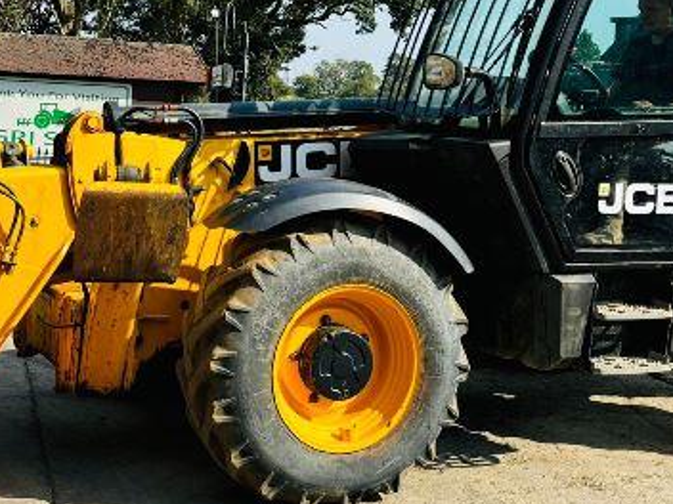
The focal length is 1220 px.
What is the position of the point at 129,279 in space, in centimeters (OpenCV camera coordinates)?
(-88, 12, 519)

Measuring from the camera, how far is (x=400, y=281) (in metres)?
5.20

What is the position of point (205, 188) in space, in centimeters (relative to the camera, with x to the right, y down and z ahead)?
(-62, -30, 581)

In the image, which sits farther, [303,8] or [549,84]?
[303,8]

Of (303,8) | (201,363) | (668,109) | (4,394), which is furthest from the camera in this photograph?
(303,8)

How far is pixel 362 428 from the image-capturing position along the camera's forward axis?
531 centimetres

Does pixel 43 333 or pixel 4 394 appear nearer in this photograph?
pixel 43 333

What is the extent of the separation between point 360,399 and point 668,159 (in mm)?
1857

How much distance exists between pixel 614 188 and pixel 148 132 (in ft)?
7.10

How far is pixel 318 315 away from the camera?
5243 mm

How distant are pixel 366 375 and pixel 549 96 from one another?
1.50 meters

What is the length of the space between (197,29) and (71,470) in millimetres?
30973

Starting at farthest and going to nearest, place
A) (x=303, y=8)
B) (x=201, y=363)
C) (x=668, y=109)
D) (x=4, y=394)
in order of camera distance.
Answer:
(x=303, y=8) > (x=4, y=394) > (x=668, y=109) > (x=201, y=363)

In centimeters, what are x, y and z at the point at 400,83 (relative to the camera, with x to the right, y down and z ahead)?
(34, -90, 653)

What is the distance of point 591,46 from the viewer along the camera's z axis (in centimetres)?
564

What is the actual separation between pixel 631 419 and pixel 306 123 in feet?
8.29

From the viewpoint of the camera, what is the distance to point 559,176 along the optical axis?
5.65 metres

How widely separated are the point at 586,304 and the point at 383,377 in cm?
102

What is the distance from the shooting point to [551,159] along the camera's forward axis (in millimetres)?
5618

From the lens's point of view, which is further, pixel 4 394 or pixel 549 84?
pixel 4 394

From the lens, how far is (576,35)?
5568 mm

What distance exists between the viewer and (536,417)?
7.01 metres

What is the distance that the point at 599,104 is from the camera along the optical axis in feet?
18.7
